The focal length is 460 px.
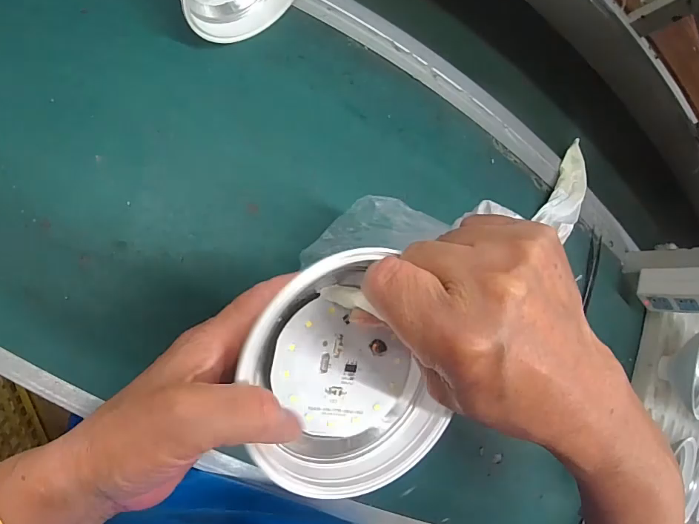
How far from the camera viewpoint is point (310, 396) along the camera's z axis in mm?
223

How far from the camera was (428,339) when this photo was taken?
0.158 m

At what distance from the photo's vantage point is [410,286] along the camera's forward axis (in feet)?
0.547

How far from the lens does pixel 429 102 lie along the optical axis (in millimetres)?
414

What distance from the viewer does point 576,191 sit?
0.486 meters

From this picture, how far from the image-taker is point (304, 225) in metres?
0.353

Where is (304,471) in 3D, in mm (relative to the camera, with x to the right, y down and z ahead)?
(-17, 99, 202)

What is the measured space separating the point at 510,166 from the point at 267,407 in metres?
0.388

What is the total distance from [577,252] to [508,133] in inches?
6.35

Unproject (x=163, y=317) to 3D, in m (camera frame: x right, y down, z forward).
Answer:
(-0.130, 0.039, 0.300)

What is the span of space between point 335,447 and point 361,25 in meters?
0.354

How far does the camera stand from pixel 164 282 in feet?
0.989

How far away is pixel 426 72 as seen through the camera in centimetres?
41.3

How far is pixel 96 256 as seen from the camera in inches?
11.13

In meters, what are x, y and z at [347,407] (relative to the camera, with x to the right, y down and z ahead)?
(0.001, 0.075, 0.231)
